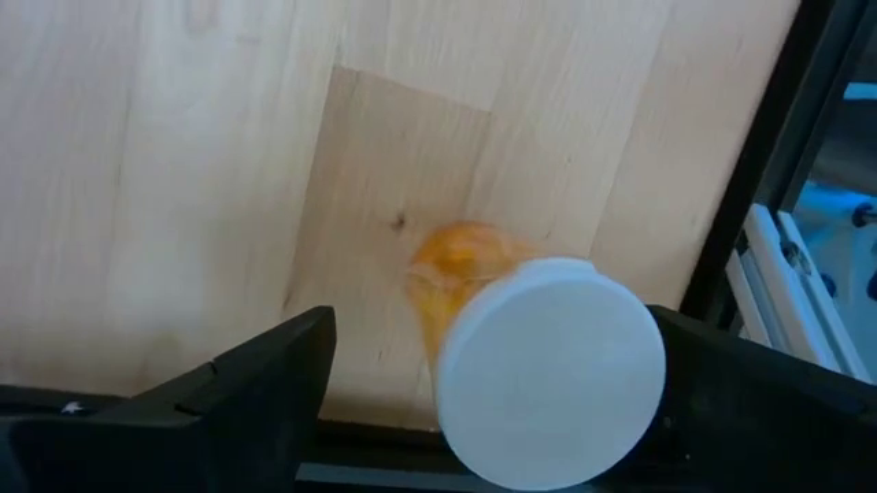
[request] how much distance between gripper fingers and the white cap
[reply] 2.8 centimetres away.
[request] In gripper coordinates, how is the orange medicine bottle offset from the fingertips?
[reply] You'd move 0.5 centimetres left, 0.8 centimetres up and 1.5 centimetres forward.
